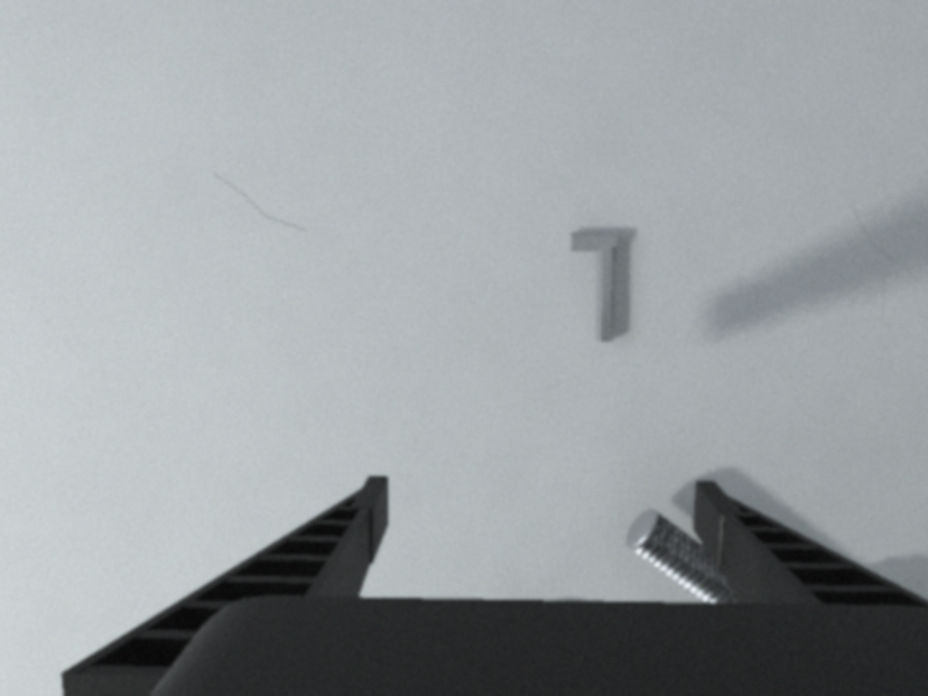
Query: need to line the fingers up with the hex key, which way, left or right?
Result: right
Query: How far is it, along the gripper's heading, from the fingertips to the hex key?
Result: 71 millimetres
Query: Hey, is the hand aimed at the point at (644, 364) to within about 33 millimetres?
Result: nope
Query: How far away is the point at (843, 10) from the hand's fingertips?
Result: 188 millimetres
